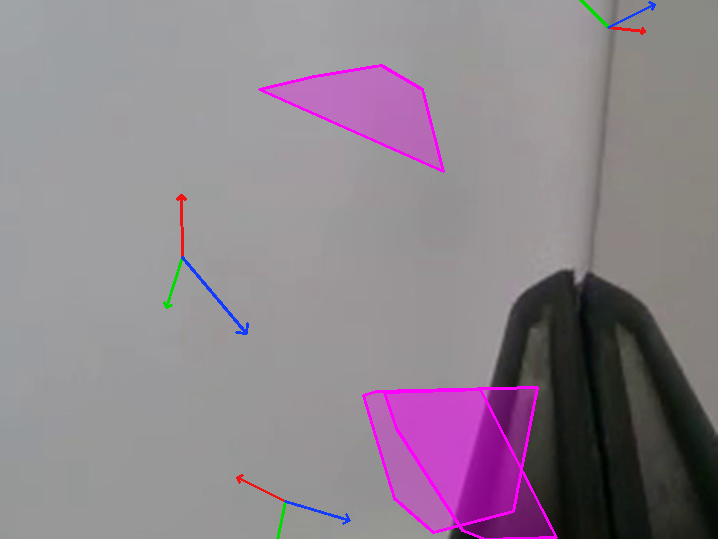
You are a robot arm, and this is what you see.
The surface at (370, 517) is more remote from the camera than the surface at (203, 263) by five inches.
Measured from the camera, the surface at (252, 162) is twenty inches away.
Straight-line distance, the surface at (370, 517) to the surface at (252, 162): eleven inches.
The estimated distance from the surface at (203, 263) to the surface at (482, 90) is seven inches.
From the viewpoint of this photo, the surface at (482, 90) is nineteen inches away.
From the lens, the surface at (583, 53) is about eighteen inches away.
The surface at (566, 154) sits nineteen inches from the camera.
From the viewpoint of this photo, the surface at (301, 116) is nineteen inches away.
